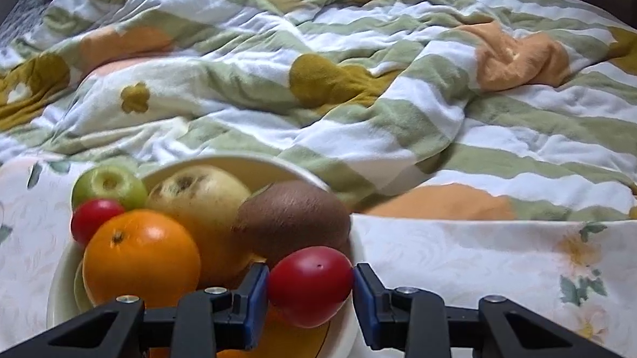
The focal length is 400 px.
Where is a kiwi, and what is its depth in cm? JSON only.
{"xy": [282, 219], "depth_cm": 18.6}
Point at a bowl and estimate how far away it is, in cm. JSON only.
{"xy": [289, 353], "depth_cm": 19.7}
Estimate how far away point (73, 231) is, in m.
0.19
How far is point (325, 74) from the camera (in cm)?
59.8
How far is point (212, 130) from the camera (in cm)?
61.5
